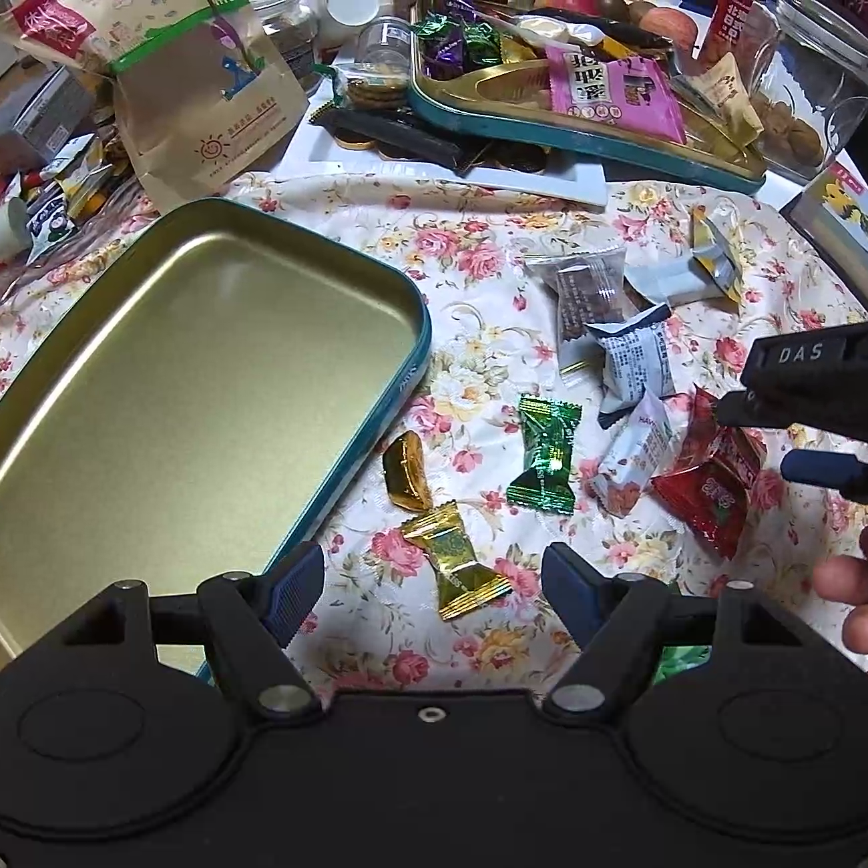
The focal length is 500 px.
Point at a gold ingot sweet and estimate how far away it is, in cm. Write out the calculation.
Pixel: (407, 469)
Edges: (398, 436), (412, 513)
Span in the image = sqrt((412 - 398)**2 + (513 - 436)**2) = 78 px
Actual span ~ 3.6 cm
Distance = focal length * actual span / span in the image = 500 * 3.6 / 78 = 23.1 cm
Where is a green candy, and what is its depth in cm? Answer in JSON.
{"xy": [544, 453], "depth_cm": 23.3}
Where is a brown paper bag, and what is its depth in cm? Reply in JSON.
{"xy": [209, 114], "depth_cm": 26.3}
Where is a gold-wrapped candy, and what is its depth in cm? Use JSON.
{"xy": [456, 558], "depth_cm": 21.4}
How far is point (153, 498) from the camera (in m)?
0.23
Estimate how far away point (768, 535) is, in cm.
22.7
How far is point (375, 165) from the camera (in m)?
0.30
